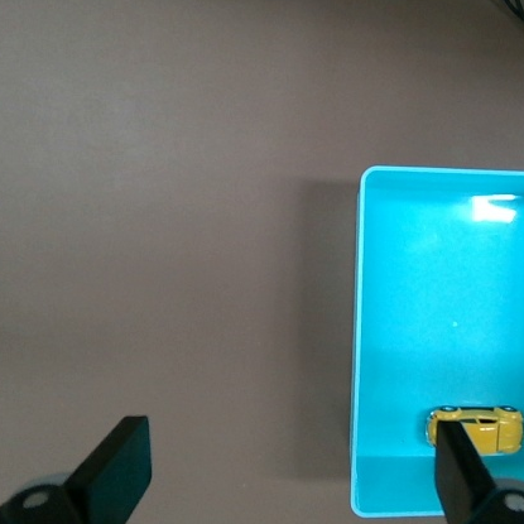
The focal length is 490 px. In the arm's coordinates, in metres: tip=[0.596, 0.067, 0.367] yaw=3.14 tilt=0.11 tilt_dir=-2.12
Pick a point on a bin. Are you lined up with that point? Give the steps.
Bin: pixel (485, 178)
Where the gripper would land: (295, 302)
Gap right in the image ≈ 0.179 m
Gap up in the image ≈ 0.122 m
Image right, in the arm's axes = (cos(yaw), sin(yaw)) = (cos(3.14), sin(3.14)) = (-1.000, 0.002)
Image up, in the arm's axes = (-sin(yaw), cos(yaw)) = (-0.002, -1.000)
Move = gap right × image right + gap up × image up = 0.179 × (-1.000, 0.002) + 0.122 × (-0.002, -1.000) = (-0.179, -0.122) m
New position = tip + move = (0.596, 0.067) + (-0.179, -0.122) = (0.417, -0.055) m
Length of the move = √((-0.179)² + (-0.122)²) = 0.217 m
Lined up (within 0.02 m)? 0.217 ≥ 0.02, so no
